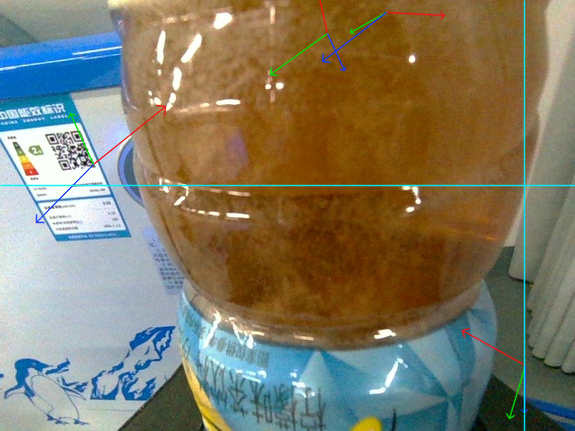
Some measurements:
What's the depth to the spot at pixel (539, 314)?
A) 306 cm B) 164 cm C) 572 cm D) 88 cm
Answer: D
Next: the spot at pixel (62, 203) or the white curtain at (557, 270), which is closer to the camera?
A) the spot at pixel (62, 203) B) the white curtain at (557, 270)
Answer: A
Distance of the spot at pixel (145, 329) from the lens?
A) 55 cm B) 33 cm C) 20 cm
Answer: B
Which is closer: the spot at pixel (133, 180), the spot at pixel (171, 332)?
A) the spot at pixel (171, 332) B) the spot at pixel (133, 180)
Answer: B
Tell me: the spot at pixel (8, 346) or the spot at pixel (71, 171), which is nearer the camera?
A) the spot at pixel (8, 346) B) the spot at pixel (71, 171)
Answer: B
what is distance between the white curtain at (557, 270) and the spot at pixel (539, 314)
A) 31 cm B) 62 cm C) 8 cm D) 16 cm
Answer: D
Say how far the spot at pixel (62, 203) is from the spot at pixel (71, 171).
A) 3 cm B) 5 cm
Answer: A
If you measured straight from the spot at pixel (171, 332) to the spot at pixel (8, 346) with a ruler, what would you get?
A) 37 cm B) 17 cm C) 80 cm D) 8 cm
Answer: B
